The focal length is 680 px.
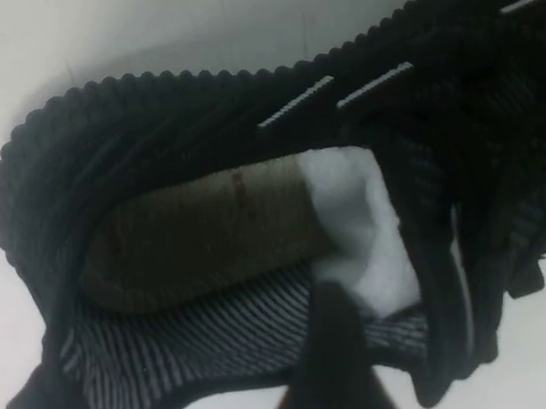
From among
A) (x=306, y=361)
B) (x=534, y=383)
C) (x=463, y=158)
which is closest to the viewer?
(x=306, y=361)

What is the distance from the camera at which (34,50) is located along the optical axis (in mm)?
213

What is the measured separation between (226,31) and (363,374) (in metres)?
0.164

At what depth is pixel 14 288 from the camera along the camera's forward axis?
241mm

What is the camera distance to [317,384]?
0.083 m

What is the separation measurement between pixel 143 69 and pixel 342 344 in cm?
15.3

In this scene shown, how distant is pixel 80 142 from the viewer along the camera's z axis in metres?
0.186

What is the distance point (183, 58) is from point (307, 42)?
4.2 cm

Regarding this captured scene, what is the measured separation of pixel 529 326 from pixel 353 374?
0.238 meters

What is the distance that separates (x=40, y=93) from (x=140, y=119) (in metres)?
0.052

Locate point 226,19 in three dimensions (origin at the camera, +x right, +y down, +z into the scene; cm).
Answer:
(-1.5, -6.1, 22.6)

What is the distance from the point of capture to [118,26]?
216 mm

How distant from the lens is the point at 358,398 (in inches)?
3.13

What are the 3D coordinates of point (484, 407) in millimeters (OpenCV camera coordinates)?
(93, 90, 312)

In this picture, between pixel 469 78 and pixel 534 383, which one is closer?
pixel 469 78

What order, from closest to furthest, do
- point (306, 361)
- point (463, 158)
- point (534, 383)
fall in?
point (306, 361)
point (463, 158)
point (534, 383)

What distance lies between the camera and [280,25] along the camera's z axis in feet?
0.758

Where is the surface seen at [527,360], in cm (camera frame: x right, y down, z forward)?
(11.0, 6.8, 30.7)

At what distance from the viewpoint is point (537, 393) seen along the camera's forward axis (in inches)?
12.43

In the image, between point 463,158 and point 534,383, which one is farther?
point 534,383

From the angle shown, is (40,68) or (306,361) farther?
(40,68)

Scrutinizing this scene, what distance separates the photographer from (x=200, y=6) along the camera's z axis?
0.723 feet
